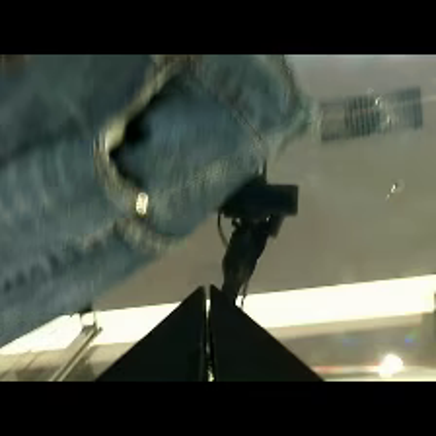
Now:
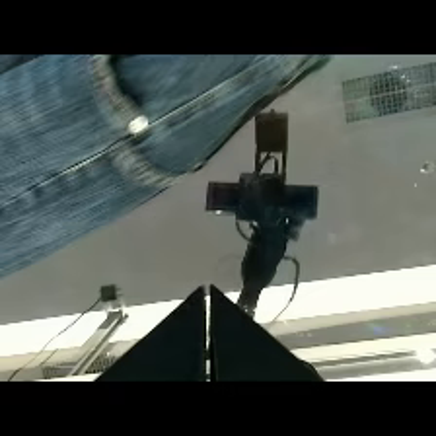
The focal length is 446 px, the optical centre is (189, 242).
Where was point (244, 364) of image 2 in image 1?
on the gripper
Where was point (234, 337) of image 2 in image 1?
on the gripper
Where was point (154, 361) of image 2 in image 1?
on the gripper
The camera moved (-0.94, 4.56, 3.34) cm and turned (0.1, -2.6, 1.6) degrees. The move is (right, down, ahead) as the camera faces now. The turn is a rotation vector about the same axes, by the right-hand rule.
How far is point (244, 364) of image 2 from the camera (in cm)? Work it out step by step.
In image 1: it moves with the camera, so can't triangulate
Depth by eye ≈ 10.6 cm
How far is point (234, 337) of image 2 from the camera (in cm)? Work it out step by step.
In image 1: it moves with the camera, so can't triangulate
Depth by eye ≈ 12.1 cm
